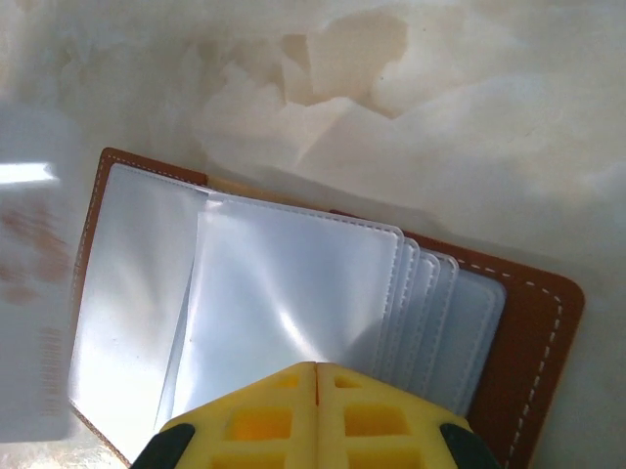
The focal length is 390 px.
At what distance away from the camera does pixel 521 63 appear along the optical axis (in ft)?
0.271

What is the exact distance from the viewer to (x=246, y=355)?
108mm

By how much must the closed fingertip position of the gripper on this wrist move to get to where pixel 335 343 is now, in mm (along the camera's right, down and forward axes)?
(5, -10, 1)

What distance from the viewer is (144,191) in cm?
13.6

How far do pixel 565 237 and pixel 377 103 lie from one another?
54mm

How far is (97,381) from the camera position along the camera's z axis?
14.6cm

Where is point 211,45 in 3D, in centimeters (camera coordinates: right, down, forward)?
(-3.5, -6.6, 13.1)

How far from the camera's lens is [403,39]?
0.316 feet

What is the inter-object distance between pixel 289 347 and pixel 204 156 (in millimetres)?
70

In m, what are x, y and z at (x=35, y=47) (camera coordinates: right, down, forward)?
(-0.142, -0.098, 0.195)

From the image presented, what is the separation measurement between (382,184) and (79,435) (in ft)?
0.517

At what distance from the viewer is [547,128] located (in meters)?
0.080

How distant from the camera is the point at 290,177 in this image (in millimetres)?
111

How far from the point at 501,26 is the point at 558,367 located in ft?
0.242

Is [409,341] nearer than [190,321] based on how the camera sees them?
Yes

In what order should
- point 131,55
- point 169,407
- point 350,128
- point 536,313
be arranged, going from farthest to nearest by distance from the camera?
point 131,55 > point 169,407 > point 350,128 > point 536,313

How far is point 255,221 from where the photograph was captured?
0.106m

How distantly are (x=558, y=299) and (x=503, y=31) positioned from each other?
0.195 feet

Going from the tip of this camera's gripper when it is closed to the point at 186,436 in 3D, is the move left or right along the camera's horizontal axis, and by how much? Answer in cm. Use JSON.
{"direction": "left", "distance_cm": 2.1}

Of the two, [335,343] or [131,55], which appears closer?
[335,343]

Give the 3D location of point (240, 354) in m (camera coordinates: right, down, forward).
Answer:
(-0.021, 0.033, 0.109)

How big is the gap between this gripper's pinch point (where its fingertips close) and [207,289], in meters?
0.044

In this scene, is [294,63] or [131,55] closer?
[294,63]

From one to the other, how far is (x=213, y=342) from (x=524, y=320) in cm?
8.3

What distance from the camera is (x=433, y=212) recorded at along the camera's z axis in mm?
90

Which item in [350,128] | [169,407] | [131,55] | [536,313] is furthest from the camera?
[131,55]

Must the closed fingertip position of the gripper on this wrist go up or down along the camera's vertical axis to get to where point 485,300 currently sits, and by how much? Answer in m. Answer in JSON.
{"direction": "up", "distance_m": 0.022}
